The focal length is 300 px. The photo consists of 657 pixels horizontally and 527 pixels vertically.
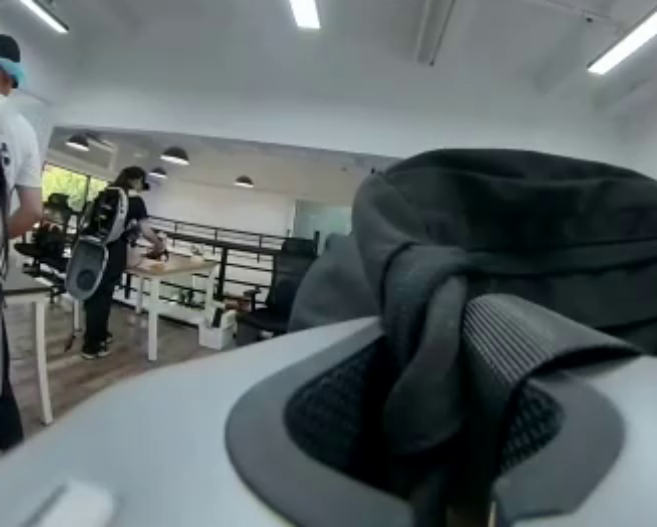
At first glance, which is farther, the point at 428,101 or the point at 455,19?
the point at 428,101

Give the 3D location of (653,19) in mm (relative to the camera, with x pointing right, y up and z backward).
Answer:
(2233, 1597, -841)

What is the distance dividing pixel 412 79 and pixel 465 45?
30.49 inches

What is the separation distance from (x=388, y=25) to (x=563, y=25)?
1.990 meters

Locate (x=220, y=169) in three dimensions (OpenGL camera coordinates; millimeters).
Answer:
(-2162, 1701, -5830)

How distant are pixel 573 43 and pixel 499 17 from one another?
98.8 cm

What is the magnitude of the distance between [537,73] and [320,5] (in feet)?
9.520

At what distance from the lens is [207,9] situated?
299.9 cm

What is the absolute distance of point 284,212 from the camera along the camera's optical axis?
5798 millimetres

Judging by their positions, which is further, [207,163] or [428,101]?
[207,163]

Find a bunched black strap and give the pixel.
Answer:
(457, 355)

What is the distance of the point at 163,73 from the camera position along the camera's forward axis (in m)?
3.451

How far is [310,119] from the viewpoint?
10.664 feet

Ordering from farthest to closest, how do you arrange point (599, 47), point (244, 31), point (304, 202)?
1. point (304, 202)
2. point (244, 31)
3. point (599, 47)

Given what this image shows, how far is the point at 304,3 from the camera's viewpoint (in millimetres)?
1694

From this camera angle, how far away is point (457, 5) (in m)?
1.958

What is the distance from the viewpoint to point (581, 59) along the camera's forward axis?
2.050 meters

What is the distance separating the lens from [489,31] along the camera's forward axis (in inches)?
89.71
